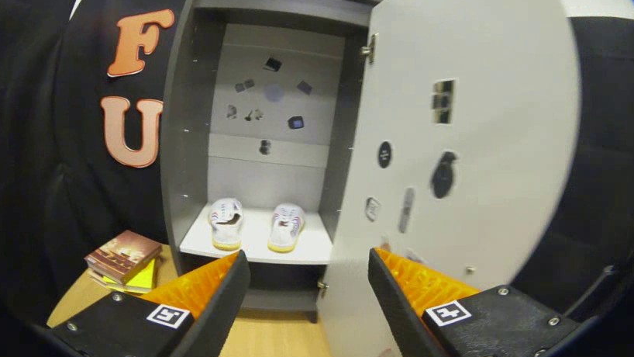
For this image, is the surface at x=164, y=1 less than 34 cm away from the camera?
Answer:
No
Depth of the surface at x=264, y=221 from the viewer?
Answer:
In camera coordinates, the surface at x=264, y=221 has a depth of 69.6 cm.
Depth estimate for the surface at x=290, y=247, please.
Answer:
The camera is separated from the surface at x=290, y=247 by 57.2 cm.
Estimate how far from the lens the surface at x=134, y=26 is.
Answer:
The surface at x=134, y=26 has a depth from the camera of 57.8 cm.
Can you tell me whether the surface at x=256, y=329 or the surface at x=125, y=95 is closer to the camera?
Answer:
Comparing the surface at x=256, y=329 and the surface at x=125, y=95, the smaller distance from the camera belongs to the surface at x=256, y=329.
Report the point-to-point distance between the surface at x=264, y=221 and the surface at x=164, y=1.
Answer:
The distance from the surface at x=264, y=221 to the surface at x=164, y=1 is 96.3 cm.
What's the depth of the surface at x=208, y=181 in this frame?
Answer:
From the viewpoint of this photo, the surface at x=208, y=181 is 72.2 cm away.
